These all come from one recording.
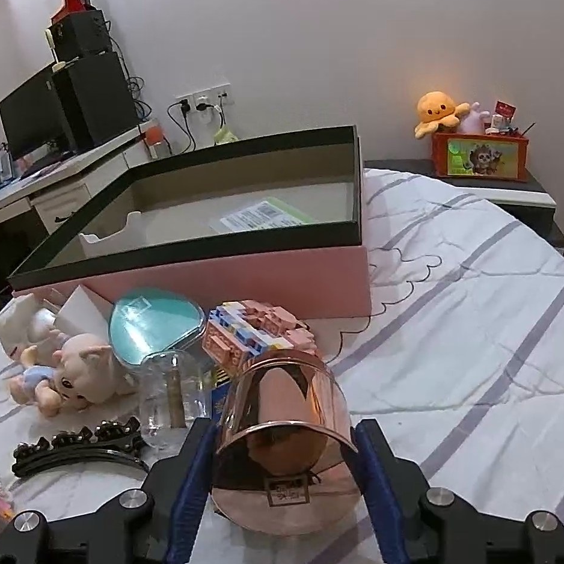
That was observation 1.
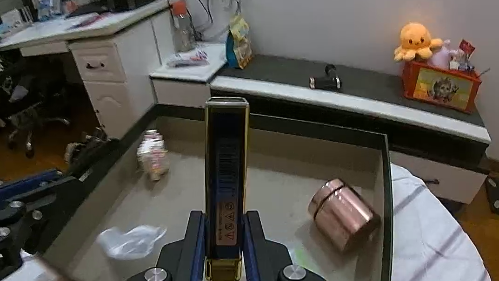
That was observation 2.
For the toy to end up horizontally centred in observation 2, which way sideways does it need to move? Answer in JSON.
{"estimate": "right"}

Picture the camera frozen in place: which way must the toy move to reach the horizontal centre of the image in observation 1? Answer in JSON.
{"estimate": "left"}

